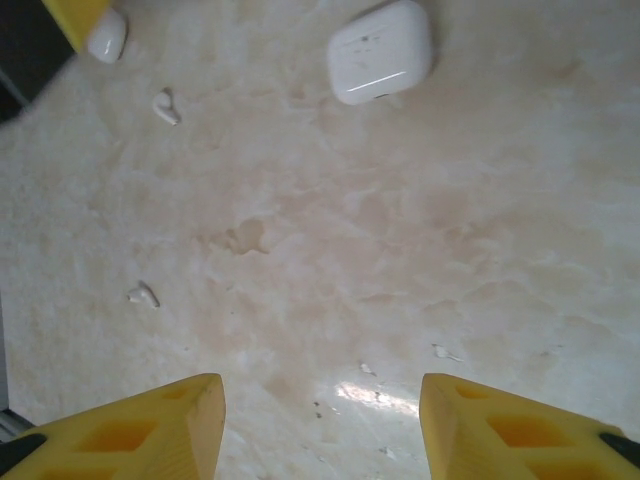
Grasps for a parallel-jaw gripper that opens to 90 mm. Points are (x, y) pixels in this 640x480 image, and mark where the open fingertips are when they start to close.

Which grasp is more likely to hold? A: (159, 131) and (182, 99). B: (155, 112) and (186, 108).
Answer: A

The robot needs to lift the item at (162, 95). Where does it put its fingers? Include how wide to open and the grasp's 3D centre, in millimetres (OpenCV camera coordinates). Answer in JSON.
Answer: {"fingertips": [[159, 84], [176, 136]], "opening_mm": 51, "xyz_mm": [-130, -114, 335]}

